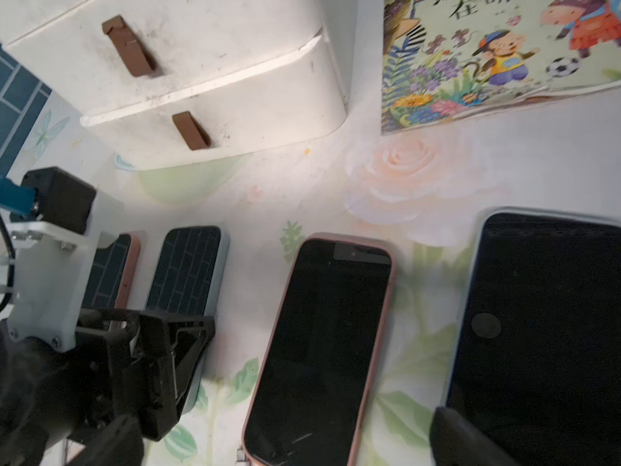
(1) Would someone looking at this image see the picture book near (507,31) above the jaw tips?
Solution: Yes.
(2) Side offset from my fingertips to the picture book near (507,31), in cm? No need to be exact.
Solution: 18 cm right.
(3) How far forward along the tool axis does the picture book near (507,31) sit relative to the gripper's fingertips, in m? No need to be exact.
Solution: 0.23 m.
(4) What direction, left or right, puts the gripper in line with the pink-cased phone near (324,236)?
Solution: Right.
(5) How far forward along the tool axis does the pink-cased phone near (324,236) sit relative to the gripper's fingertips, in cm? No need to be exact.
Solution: 16 cm.
